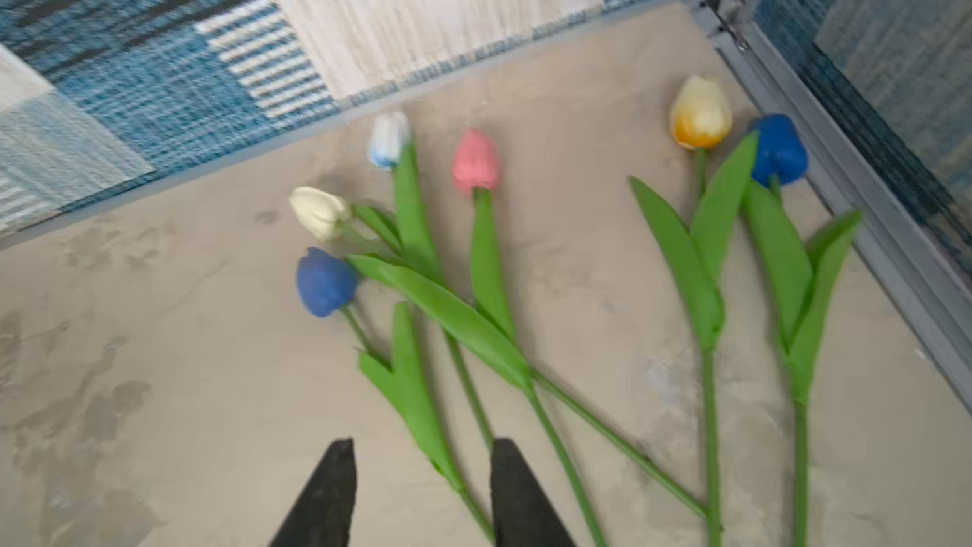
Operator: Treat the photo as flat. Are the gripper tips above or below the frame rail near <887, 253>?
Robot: below
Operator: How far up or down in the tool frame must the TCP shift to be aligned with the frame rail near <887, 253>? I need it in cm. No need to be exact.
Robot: 5 down
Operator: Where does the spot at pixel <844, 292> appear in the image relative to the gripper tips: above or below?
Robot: above
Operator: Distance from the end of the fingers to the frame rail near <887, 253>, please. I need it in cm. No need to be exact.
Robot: 33
